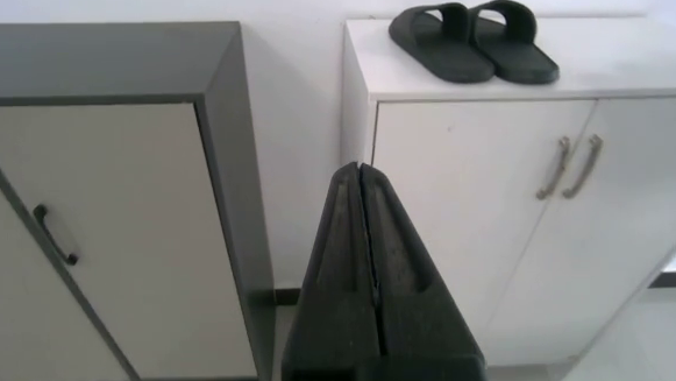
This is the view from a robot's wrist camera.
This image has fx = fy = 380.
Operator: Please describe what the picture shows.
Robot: The picture shows a black gripper in front of two low cabinets standing against a white wall, with a pair of black slide sandals on top of the cabinet on the right.
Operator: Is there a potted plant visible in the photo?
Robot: No, there is no potted plant visible in the photo.
Operator: depth of the handles at pixel x=561, y=169
Report lengths in mm.
Robot: 528 mm
Operator: please estimate depth for point x=649, y=338
Report lengths in mm.
Robot: 1026 mm
Operator: Is it the dark-topped cabinet at pixel x=97, y=61 or point x=0, y=105 that's closer to the camera?
Robot: point x=0, y=105
Operator: the depth at the white cabinet at pixel x=645, y=65? Report lengths in mm.
Robot: 501 mm
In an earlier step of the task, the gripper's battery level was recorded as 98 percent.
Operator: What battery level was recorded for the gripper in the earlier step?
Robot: The recorded battery level was 98 percent.
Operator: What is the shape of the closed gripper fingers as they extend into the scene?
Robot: Tapered, narrowing towards the tip
